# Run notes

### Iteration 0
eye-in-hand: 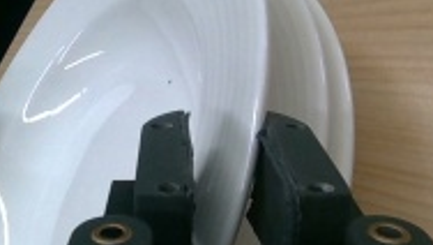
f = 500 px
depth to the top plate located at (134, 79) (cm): 22

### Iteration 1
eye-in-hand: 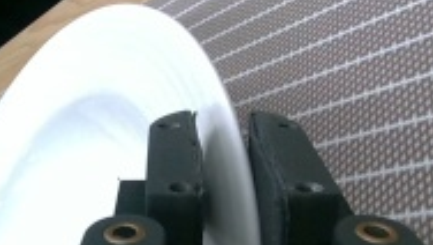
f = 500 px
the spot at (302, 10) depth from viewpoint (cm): 19
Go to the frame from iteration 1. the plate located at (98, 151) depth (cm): 20
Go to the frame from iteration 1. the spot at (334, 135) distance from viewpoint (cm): 15
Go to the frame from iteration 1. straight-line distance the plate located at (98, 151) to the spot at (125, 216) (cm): 13
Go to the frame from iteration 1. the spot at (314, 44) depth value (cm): 17
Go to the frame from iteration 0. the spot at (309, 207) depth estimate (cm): 7
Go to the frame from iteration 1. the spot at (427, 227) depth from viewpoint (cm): 12
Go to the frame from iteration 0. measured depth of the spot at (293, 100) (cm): 12
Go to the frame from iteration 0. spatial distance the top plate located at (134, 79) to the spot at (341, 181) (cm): 15
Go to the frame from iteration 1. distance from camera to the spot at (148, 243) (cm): 7
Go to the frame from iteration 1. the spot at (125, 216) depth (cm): 7
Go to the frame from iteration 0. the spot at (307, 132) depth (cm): 9
